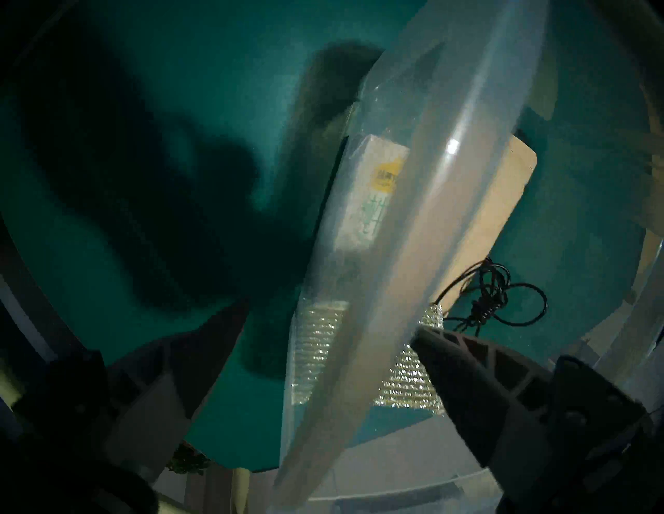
what is distance of point (201,446) to the camera
(Unit: mm) Roughly is fine.
309 mm

what is distance of point (301,14) to the camera
(Unit: mm) Roughly is fine.
139 mm

what is distance of point (297,64) to the camera
(Unit: mm) Roughly is fine.
152 mm

what is distance of point (244,157) to the camera
(Unit: mm) Roughly is fine.
172 mm

what is distance of point (568,239) to the camera
(Unit: mm) Roughly is fine.
254 mm

what is distance of point (289,303) to the camera
(Unit: mm) Roughly is fine.
229 mm

Point (305,77): less than 100 mm from camera?
no

What's the distance between point (297,64) and point (301,14) (mm)? Roughly is fine.
34 mm

